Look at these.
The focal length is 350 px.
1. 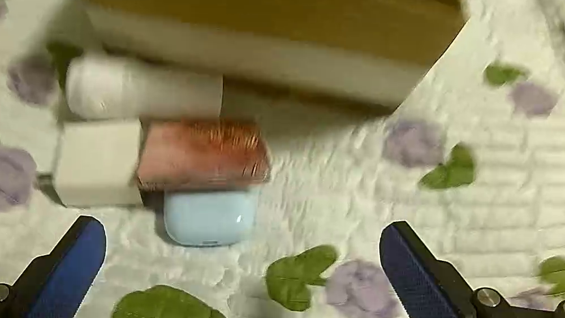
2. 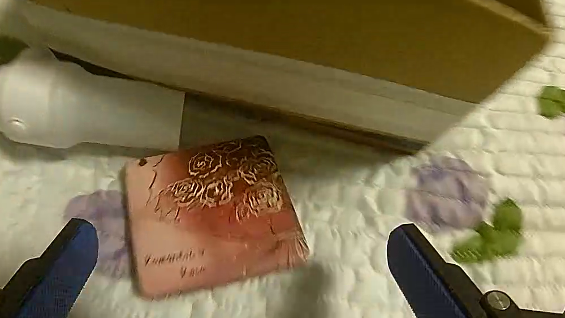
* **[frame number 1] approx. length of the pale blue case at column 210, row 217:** 0.05 m.
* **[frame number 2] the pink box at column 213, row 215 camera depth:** 0.14 m.
